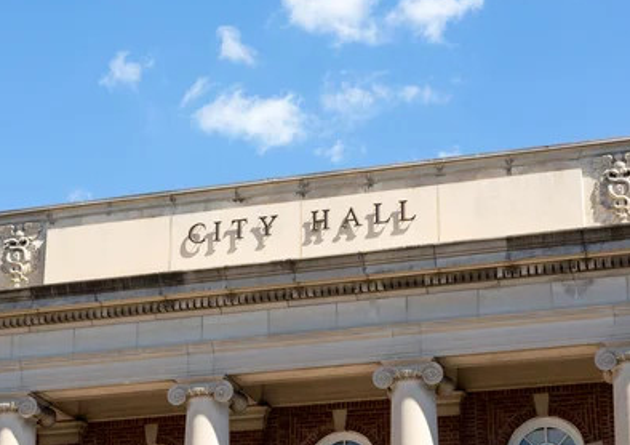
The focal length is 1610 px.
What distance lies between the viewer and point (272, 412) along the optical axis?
34.0 metres

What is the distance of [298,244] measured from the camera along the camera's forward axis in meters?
32.9

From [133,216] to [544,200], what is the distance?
29.0 feet

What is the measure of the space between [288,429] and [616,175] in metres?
8.69

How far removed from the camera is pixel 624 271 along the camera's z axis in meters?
29.8

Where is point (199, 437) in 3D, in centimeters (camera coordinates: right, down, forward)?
(-224, 416, 3114)

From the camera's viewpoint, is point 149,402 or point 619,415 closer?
point 619,415

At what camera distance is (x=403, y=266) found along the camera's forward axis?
30803 mm

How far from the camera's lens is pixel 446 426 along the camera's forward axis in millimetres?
32504

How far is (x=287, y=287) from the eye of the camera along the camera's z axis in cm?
3151

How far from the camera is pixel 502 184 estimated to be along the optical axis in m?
32.0

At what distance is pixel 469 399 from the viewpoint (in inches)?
1290

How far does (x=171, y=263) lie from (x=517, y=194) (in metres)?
7.36

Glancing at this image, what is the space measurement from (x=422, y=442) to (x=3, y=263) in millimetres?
10439

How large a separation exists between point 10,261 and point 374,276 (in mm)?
8506

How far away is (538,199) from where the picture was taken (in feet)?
104

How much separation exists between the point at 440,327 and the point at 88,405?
8.42 metres

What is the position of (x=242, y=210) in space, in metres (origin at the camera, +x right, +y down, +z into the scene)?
(-1.51, -0.25, 33.59)

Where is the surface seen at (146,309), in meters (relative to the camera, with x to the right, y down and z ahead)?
(-3.39, 1.75, 32.48)

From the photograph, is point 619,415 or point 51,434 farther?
point 51,434
